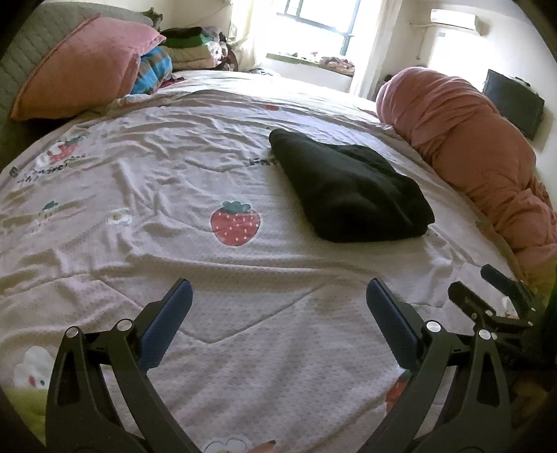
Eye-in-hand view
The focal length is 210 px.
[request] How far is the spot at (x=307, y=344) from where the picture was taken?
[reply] 14.9 centimeters
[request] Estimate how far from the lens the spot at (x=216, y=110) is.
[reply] 50.5 centimeters
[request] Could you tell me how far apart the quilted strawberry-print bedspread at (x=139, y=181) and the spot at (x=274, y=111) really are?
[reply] 47.3 centimeters
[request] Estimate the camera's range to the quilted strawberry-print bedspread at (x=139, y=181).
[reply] 25.9 centimeters
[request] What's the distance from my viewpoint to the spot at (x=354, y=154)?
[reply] 36.3 centimeters
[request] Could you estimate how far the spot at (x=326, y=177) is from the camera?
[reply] 24.3 centimeters
